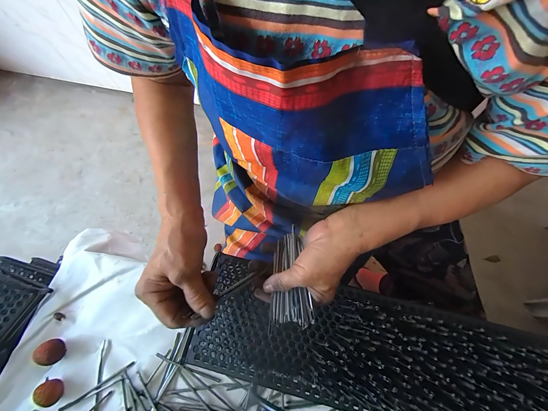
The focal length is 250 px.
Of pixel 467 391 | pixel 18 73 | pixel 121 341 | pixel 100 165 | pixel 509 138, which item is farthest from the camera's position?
pixel 18 73

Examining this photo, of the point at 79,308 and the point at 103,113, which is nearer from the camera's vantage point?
the point at 79,308

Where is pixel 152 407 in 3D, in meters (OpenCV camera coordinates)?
(-0.177, 0.295, 0.359)

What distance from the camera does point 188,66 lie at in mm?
222

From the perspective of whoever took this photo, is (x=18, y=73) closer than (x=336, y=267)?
No

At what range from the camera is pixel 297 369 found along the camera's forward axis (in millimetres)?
311

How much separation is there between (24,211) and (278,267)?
1385 mm

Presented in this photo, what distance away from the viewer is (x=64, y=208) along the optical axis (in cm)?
111.4

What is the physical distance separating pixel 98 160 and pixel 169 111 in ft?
3.705

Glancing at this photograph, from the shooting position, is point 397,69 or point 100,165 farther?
point 100,165

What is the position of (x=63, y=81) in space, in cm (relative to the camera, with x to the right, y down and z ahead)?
(-114.2, -67.1, 133.3)

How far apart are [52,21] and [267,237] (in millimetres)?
1426

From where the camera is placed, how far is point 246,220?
453mm

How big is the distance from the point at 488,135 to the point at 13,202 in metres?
1.690

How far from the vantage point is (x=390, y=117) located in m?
0.173

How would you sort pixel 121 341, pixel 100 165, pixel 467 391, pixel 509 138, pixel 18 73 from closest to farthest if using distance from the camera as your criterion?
pixel 509 138, pixel 467 391, pixel 121 341, pixel 100 165, pixel 18 73

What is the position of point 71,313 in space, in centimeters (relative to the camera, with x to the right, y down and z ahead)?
(-33.9, 18.0, 41.1)

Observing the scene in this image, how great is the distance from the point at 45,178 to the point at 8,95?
1.925ft

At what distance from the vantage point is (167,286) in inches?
9.91

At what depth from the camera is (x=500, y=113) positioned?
0.210 metres

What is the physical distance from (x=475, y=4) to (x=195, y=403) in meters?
0.507

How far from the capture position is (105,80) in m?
1.351

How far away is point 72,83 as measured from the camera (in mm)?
1329
